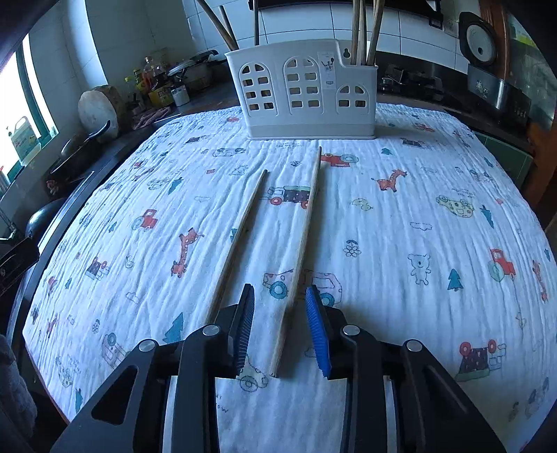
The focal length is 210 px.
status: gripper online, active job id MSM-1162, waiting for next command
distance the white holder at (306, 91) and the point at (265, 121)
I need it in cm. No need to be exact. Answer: Around 8 cm.
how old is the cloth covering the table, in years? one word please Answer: unknown
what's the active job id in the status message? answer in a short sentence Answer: the active job id is MSM-1162.
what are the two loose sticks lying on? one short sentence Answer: they're lying on the patterned tablecloth.
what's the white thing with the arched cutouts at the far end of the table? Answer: it's a plastic basket or holder with sticks standing in it.
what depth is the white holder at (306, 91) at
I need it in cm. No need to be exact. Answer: Its depth is about 22 cm.
